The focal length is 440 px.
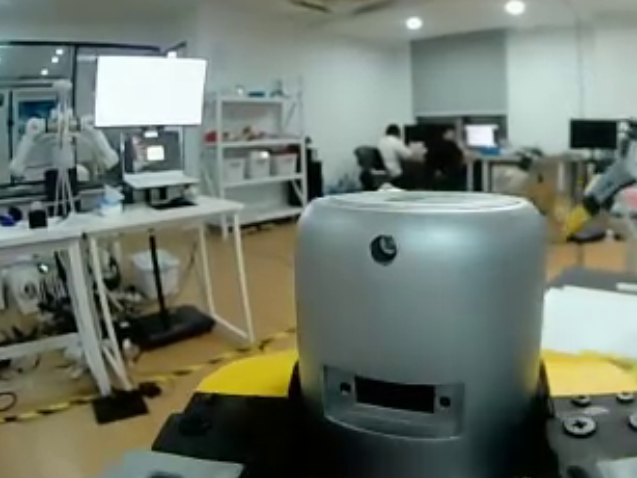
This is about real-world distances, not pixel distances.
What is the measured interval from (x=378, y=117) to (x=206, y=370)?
462.7cm

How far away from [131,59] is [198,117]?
486mm

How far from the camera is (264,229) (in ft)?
15.956

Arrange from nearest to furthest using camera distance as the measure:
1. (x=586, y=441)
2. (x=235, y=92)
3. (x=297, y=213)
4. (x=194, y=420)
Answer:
(x=586, y=441)
(x=194, y=420)
(x=235, y=92)
(x=297, y=213)

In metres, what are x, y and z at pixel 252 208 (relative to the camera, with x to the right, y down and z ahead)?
(-0.758, -0.321, 4.969)

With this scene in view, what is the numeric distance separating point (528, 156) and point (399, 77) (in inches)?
93.09

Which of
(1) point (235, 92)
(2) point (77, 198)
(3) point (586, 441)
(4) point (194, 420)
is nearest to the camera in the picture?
(3) point (586, 441)

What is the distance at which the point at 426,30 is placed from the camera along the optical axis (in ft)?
16.492

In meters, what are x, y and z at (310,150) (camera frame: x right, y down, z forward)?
(-0.115, -1.077, 5.380)

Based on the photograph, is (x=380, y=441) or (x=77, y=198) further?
(x=77, y=198)

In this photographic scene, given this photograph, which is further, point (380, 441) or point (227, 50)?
point (227, 50)

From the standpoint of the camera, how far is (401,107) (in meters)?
5.920

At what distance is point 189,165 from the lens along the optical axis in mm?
5021

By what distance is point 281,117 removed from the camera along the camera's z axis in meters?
5.188

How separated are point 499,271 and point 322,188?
5.503 m

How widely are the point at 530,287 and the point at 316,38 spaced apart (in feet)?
18.736

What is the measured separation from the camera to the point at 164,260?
9.599 ft

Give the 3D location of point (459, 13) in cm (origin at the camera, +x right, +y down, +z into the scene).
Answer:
(154.1, -257.4, 436.5)

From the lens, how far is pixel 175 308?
8.530 ft

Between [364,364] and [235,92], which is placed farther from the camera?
[235,92]

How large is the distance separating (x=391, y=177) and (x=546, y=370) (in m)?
5.444

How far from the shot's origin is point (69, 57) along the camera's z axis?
4557mm

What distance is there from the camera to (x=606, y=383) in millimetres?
73
